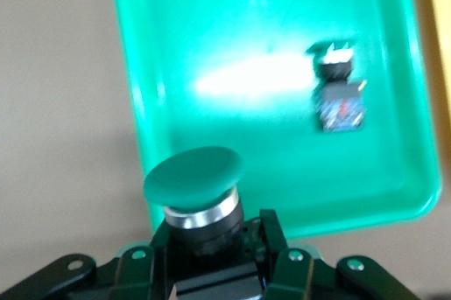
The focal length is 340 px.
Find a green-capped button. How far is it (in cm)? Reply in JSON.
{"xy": [189, 179], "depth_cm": 13.1}
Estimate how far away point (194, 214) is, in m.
0.121
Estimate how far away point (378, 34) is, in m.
0.312
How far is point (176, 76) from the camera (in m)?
0.314
